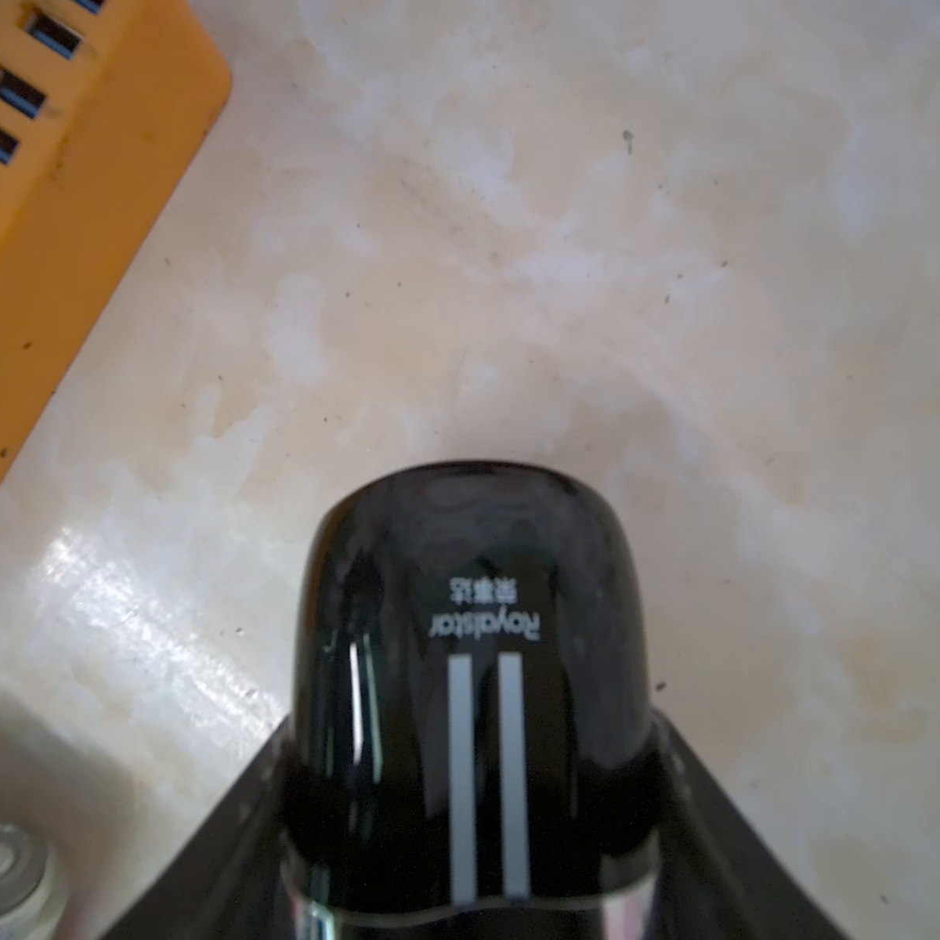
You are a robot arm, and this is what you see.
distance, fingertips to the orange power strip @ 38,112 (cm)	13.6
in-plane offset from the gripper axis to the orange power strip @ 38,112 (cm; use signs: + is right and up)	(-8.1, 9.7)
